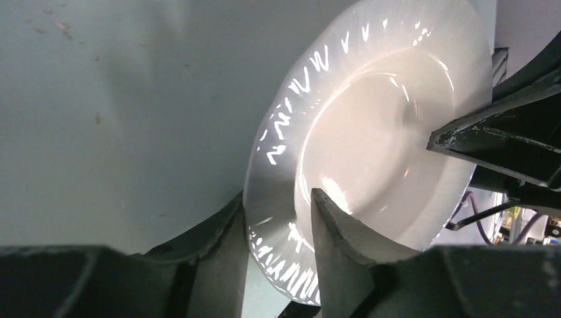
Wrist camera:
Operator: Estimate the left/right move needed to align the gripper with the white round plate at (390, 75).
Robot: 6.6 cm to the right
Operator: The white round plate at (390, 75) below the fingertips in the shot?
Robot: no
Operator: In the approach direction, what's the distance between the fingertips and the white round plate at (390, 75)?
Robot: ~6.2 cm
